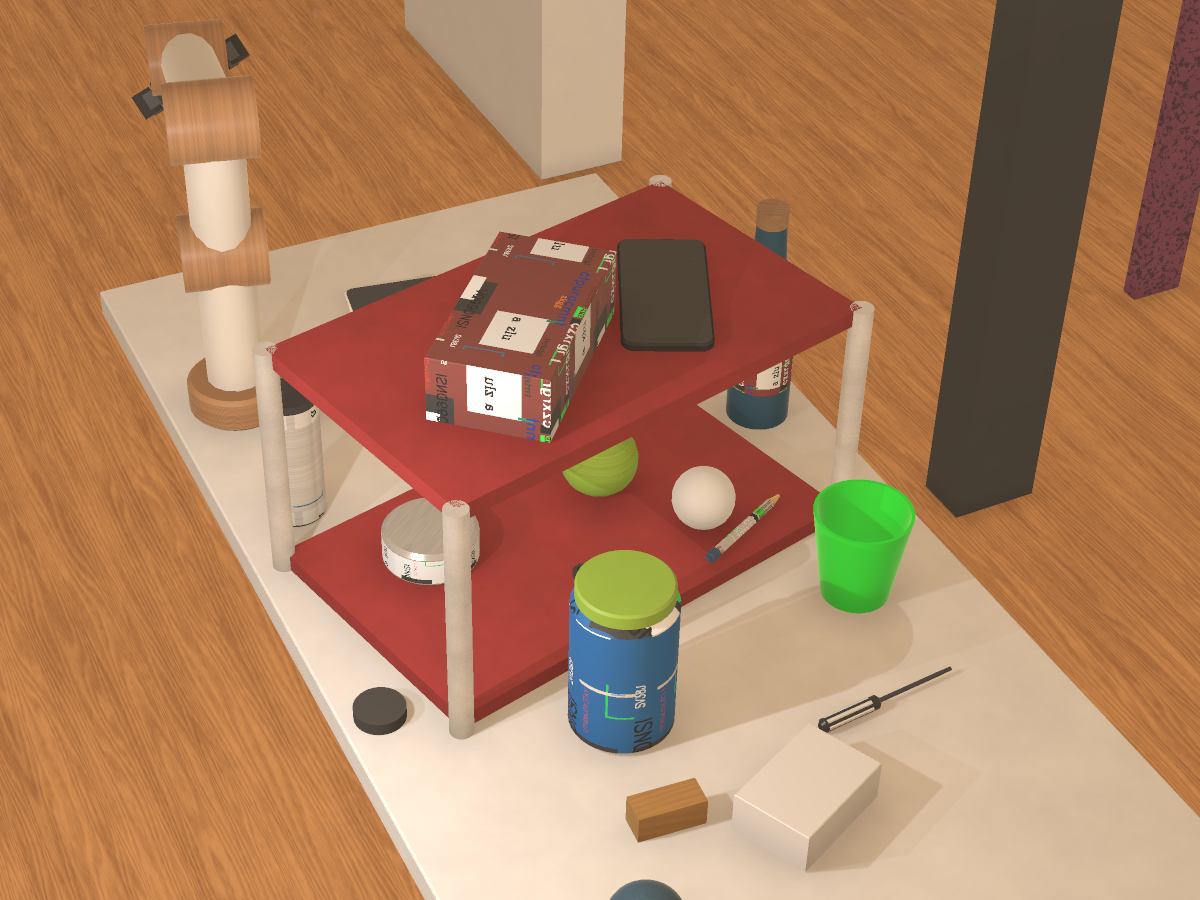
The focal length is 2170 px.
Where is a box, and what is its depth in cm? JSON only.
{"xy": [521, 337], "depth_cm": 168.4}
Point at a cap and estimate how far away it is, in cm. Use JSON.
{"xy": [379, 711], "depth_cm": 175.7}
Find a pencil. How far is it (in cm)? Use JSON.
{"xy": [741, 529], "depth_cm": 192.5}
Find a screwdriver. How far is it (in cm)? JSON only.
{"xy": [866, 706], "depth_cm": 177.3}
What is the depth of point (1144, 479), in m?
3.45
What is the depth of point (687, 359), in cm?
176.9
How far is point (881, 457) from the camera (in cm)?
347.9
